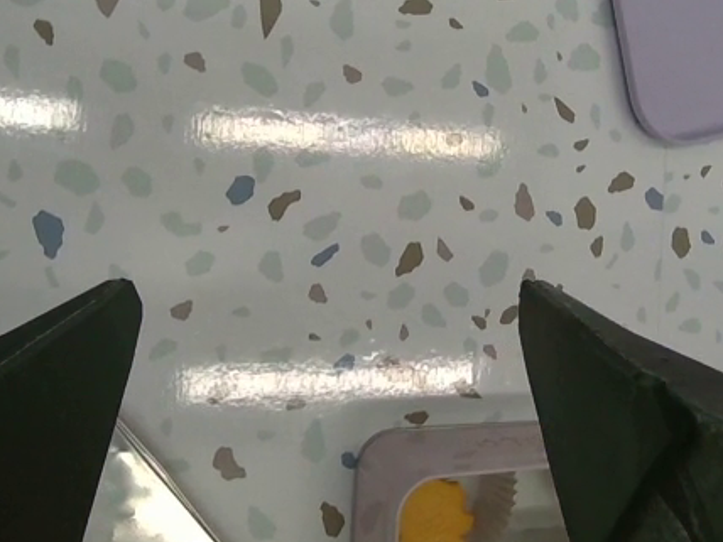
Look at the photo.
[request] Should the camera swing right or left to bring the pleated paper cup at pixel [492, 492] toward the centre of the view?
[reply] right
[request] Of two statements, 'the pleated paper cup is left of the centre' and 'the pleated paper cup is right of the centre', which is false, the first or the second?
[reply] the first
